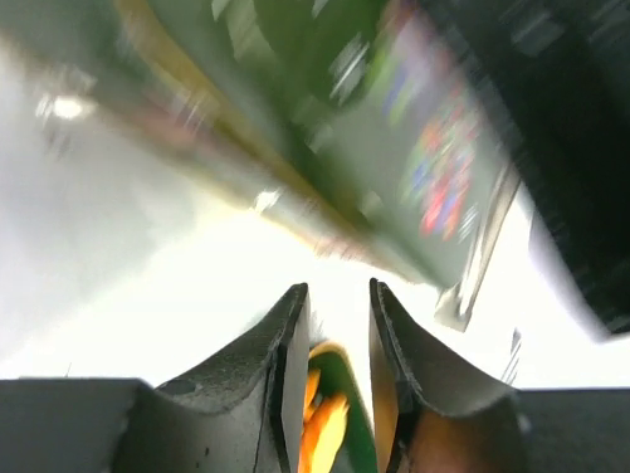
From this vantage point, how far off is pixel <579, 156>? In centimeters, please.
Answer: Approximately 8.0 centimeters
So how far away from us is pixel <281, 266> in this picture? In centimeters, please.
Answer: Approximately 20.0 centimeters
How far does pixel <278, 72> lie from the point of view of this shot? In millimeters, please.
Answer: Approximately 77 millimeters
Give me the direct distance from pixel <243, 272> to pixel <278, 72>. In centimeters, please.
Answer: Approximately 11.4 centimeters
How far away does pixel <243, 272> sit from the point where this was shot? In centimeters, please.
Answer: Approximately 18.2 centimeters
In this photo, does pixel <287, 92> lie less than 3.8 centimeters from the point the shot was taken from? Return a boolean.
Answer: False
